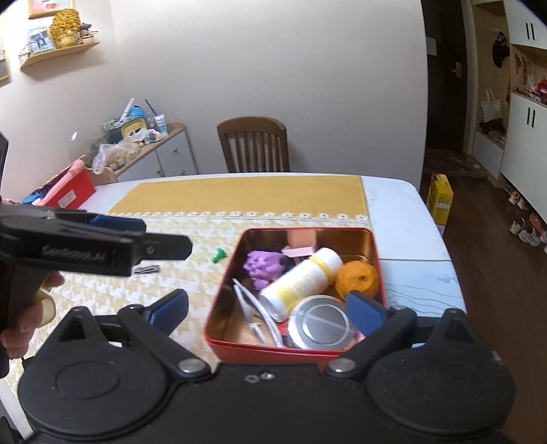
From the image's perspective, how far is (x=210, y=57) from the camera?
3.420 feet

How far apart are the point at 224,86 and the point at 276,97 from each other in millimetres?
276

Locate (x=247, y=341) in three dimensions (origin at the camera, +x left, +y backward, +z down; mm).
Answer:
(25, -288, 131)

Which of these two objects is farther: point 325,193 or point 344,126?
point 344,126

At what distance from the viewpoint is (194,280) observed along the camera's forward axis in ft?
1.27

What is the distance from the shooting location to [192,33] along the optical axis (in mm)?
960

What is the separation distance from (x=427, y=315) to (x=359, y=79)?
3.621 ft

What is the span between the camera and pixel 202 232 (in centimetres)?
48.8

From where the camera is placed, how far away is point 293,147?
1.28 meters

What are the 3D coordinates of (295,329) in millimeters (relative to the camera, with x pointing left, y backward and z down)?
(-27, -246, 98)

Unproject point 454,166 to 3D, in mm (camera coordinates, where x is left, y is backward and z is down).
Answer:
(-1919, -2044, -681)

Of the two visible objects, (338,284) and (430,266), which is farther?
(430,266)

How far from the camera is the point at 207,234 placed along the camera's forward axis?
0.48 metres

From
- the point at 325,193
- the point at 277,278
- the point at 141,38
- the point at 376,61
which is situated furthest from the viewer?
the point at 141,38

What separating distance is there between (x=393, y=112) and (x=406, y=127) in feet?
0.34

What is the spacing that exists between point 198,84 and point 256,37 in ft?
1.30

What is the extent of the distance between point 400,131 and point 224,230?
3.525ft

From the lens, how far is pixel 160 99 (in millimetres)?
1222

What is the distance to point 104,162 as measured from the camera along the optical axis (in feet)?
2.61

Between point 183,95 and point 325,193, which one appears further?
point 183,95

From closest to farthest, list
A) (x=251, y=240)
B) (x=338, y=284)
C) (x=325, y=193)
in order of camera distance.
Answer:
(x=338, y=284) < (x=251, y=240) < (x=325, y=193)

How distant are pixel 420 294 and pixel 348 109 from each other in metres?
1.05

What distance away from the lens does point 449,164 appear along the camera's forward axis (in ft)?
6.85
